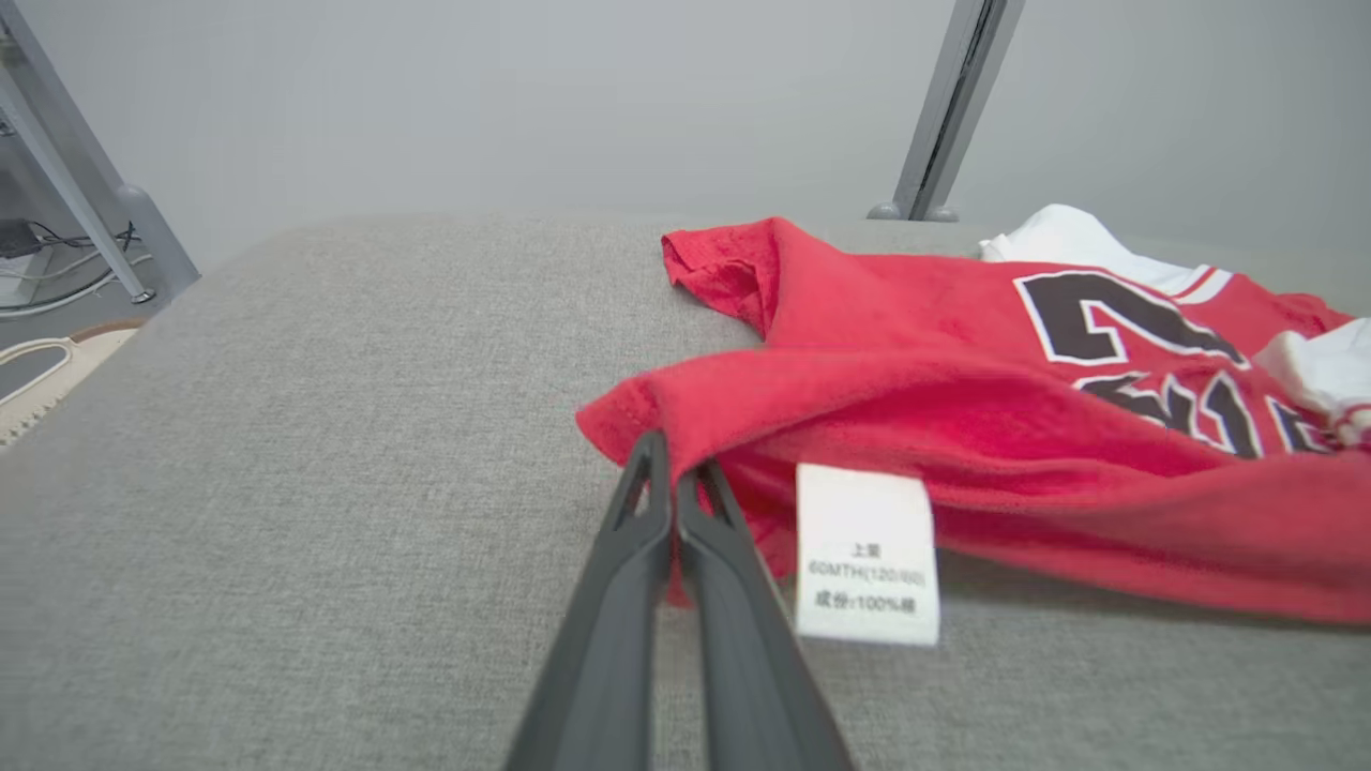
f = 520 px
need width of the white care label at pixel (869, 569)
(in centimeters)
2.5
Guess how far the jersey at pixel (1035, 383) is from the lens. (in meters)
0.111
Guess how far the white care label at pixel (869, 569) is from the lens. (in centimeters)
9.4
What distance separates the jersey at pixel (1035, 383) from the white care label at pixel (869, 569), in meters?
0.057
